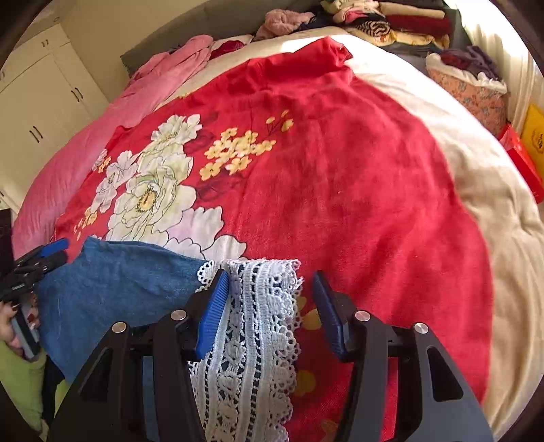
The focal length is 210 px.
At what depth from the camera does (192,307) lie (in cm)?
8.1

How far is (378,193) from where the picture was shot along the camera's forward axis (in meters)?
0.125

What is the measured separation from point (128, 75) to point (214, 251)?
2.837m

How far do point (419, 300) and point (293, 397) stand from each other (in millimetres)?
86

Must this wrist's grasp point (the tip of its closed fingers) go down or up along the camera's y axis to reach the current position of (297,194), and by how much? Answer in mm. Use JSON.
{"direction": "up", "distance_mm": 57}

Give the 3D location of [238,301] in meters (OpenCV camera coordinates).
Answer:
(-0.017, 0.042, 0.105)

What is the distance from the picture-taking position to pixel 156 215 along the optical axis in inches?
8.23

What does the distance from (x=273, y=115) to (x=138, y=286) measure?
0.247 metres

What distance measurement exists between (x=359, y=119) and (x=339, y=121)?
0.020 meters

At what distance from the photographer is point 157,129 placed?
1.183ft

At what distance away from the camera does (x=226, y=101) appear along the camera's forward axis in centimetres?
32.8

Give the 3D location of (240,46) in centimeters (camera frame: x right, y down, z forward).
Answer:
(-21.2, -129.1, 110.3)

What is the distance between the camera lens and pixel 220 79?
334 millimetres

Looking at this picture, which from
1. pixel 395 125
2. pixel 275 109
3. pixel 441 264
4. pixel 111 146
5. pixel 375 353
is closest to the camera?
pixel 375 353

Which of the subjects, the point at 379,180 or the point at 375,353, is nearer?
the point at 375,353

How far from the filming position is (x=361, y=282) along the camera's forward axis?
107mm

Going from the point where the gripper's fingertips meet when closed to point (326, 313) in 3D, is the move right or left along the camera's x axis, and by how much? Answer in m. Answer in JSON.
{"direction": "right", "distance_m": 0.024}

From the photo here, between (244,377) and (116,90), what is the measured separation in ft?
10.398

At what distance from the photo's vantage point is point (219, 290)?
9.7 centimetres

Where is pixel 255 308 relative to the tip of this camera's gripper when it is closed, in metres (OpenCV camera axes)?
(-0.008, 0.007, -0.028)

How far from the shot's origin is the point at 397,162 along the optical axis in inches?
5.13

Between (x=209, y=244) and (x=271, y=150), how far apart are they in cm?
11.3

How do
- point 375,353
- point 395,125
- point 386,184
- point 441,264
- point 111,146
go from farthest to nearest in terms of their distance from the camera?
point 111,146, point 395,125, point 386,184, point 441,264, point 375,353

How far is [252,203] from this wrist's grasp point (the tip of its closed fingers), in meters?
0.064

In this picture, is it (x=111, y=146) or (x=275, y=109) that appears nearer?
(x=275, y=109)

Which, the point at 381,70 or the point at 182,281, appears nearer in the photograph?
the point at 182,281

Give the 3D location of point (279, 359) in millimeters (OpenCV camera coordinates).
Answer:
(5, 69, 91)
